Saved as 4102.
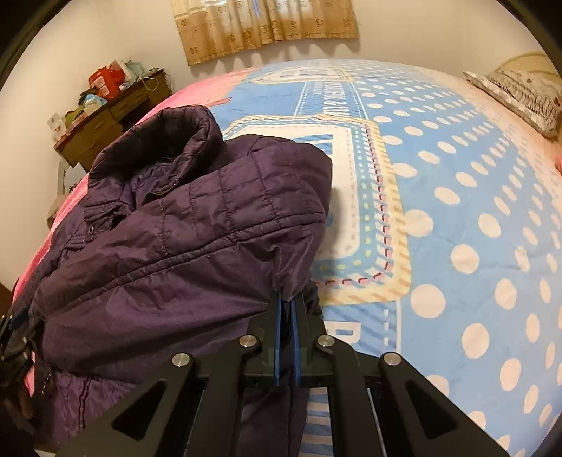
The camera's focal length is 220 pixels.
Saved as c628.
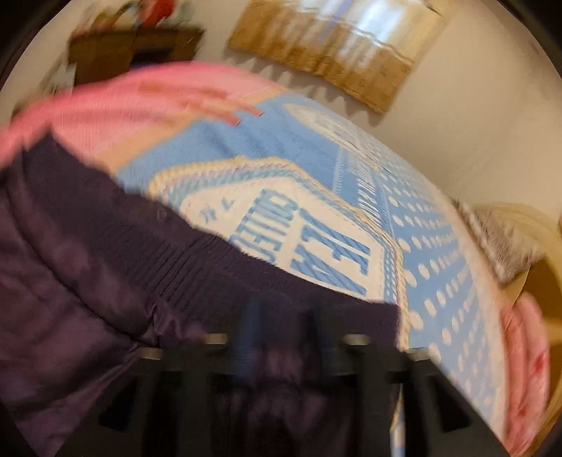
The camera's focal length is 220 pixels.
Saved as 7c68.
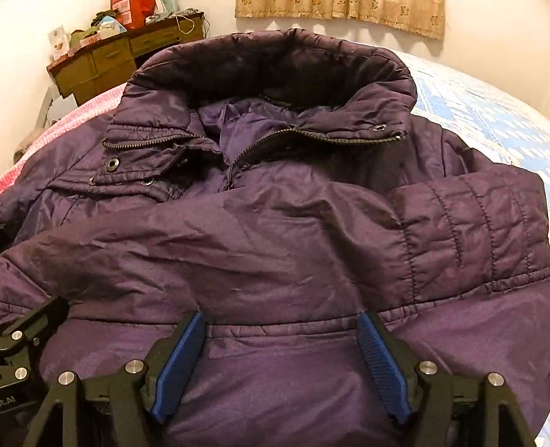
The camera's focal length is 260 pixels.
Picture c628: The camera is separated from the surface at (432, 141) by one hundred thirty-nine centimetres.
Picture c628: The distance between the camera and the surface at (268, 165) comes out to thirty-one centimetres.
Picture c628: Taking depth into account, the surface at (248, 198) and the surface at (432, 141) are one hundred ninety-four centimetres apart.
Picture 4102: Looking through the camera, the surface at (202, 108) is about twenty centimetres away.
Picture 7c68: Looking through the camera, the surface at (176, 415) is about six centimetres away.
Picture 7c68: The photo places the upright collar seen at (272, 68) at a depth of twenty-one centimetres.
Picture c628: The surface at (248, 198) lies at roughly twenty-five centimetres from the camera.
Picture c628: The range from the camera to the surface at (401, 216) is forty-two centimetres.
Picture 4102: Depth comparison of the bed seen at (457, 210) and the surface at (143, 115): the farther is the surface at (143, 115).
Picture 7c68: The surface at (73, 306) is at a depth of ten centimetres.
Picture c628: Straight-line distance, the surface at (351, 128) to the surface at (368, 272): eighty-one centimetres.
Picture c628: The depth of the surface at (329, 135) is fifty-seven centimetres.
